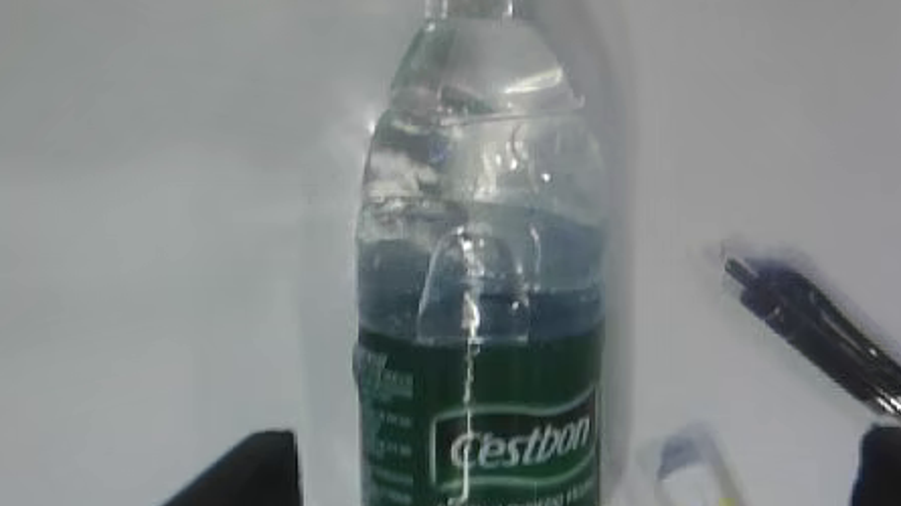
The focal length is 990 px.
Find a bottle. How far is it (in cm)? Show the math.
Position in the image: (482, 215)
Edges: (360, 281), (603, 287)
Apparent size = √((603 − 360)² + (287 − 281)²) = 243 px
Real size ≈ 5.7 cm
Depth = focal length × real size / apparent size = 990 × 5.7 / 243 = 23.2 cm
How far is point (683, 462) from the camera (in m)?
0.279
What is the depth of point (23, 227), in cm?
27.6
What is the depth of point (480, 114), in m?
0.218
